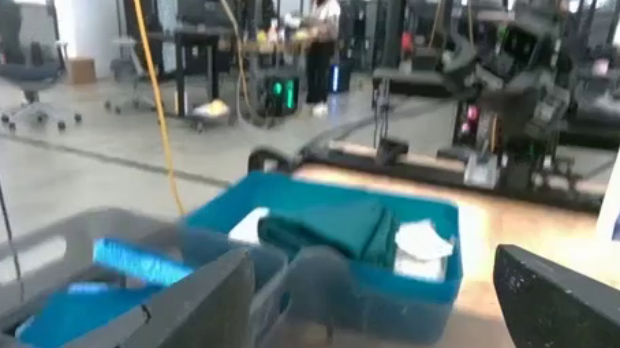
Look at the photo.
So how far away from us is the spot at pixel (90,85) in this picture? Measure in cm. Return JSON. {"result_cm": 569.9}
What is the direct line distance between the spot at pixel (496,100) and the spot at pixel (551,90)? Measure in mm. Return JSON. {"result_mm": 72}
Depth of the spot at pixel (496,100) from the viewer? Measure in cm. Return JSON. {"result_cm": 50.1}
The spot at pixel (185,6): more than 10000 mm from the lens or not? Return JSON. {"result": false}
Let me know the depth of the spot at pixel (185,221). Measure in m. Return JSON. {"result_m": 0.409}
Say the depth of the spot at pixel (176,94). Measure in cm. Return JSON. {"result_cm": 462.5}
